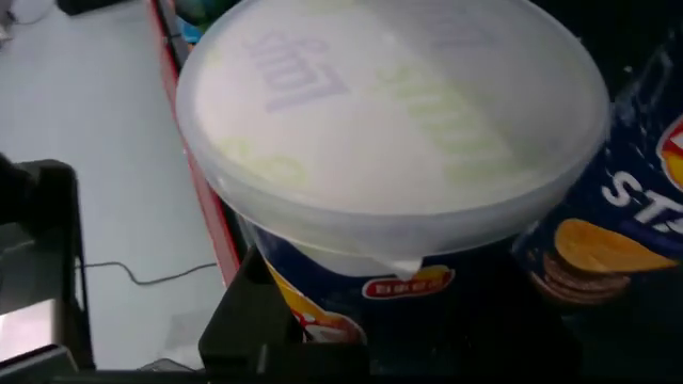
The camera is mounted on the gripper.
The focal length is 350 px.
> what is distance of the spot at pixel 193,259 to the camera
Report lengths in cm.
Looks like 132 cm.
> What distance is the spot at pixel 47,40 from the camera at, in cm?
I'd say 228 cm.
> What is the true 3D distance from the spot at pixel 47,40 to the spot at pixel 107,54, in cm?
About 58 cm, straight-line.
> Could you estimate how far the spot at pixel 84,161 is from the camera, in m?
It's roughly 1.65 m from the lens.
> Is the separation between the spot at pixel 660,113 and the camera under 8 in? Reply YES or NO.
YES.
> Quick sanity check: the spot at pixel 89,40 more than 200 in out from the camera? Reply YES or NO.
NO.
